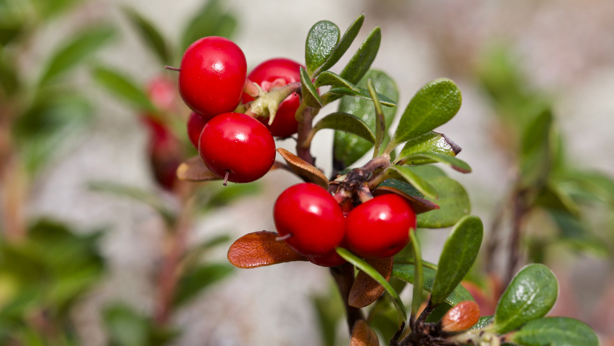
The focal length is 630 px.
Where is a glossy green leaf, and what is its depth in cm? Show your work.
Pixel: (367, 113)
Edges: (336, 169), (385, 74)
Size in the image = sqrt((385 - 336)**2 + (169 - 74)**2) = 107 px
True size ~ 1.4 cm
Depth = focal length * true size / size in the image = 630 * 1.4 / 107 = 8.2 cm
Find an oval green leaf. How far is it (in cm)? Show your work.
Pixel: (457, 257)
Edges: (434, 305), (476, 216)
Size in the image = sqrt((476 - 434)**2 + (305 - 216)**2) = 98 px
True size ~ 1.0 cm
Depth = focal length * true size / size in the image = 630 * 1.0 / 98 = 6.4 cm
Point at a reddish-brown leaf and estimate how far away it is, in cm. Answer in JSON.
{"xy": [261, 250], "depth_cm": 7.1}
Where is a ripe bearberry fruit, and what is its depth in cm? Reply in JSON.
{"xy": [212, 75], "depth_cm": 6.6}
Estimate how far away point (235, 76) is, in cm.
6.7
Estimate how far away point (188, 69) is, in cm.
6.8
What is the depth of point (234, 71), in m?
0.067
